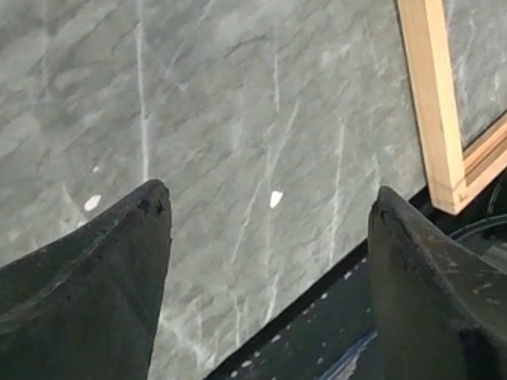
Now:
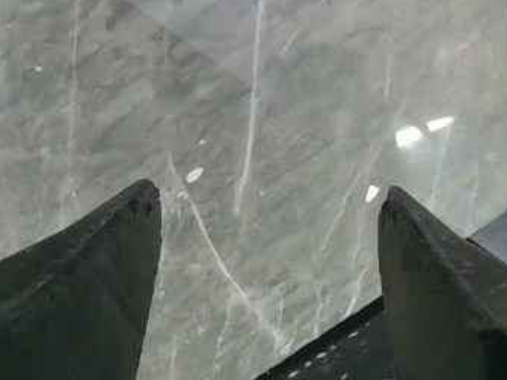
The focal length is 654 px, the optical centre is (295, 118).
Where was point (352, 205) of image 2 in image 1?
[257, 213]
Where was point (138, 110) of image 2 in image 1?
[24, 145]
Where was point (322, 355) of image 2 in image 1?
[247, 363]
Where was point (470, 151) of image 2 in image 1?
[367, 146]
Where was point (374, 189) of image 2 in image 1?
[278, 194]
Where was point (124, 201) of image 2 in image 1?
on the gripper
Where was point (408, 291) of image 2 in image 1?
on the gripper
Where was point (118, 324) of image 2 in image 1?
on the gripper
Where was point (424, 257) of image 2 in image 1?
on the gripper
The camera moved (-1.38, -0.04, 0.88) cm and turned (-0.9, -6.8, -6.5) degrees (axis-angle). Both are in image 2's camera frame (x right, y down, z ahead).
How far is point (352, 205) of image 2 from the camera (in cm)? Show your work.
In image 1: (257, 213)
Lens distortion: small
Without the rotation = (257, 213) rotated by (0.9, 6.8, 6.5) degrees = (325, 202)
Shift in x = 325 - 352 = -27 px
Pixels from centre = 325 - 295 = 30 px
Depth = (focal length · move right - pixels from centre · move ahead) / shift = (654 · (-1.38) - 30 · 0.88) / (-27) = (-902.52 - 26.4) / (-27) = -928.92 / (-27) = 34.4 cm
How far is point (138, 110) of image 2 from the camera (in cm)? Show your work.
In image 1: (24, 145)
Lens distortion: small
Without the rotation = (24, 145) rotated by (0.9, 6.8, 6.5) degrees = (110, 109)
Shift in x = 110 - 138 = -28 px
Pixels from centre = 110 - 295 = -185 px
Depth = (focal length · move right - pixels from centre · move ahead) / shift = (654 · (-1.38) - (-185) · 0.88) / (-28) = (-902.52 - (-162.8)) / (-28) = -739.72 / (-28) = 26.4 cm
